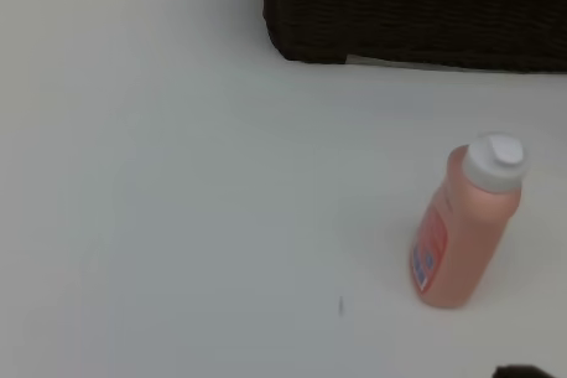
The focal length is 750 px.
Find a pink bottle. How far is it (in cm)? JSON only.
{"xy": [476, 201], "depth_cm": 34.0}
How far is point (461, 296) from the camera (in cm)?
40.0
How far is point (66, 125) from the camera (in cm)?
49.4
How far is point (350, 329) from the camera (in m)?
0.405
